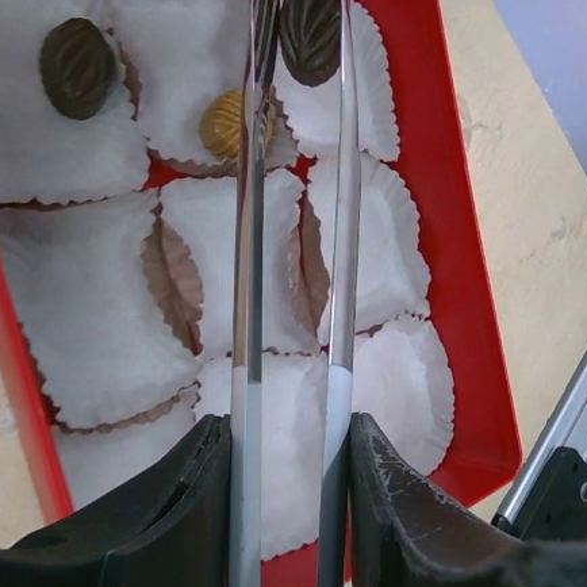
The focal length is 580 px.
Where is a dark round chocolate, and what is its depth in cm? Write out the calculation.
Position in the image: (76, 53)
Edge pixels: (44, 91), (111, 46)
Span in the image = sqrt((111 - 44)^2 + (91 - 46)^2) = 81 px
Actual span ≈ 3.1 cm
Distance from the camera = focal length * actual span / span in the image = 580 * 3.1 / 81 = 22.2 cm
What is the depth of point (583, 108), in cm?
42.3
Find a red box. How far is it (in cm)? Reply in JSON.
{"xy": [483, 459], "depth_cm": 29.6}
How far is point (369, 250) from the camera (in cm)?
28.2
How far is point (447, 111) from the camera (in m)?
0.262
